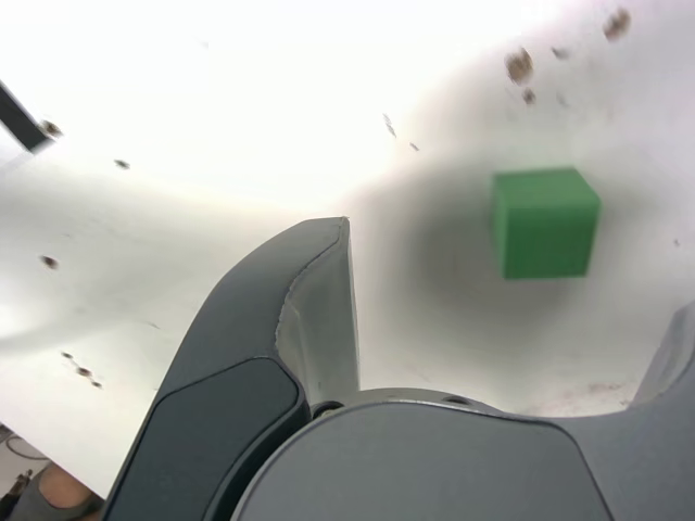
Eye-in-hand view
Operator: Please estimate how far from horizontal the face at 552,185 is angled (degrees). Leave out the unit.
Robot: 89
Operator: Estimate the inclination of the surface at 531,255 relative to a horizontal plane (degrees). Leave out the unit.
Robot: 1
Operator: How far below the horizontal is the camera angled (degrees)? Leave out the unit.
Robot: 56
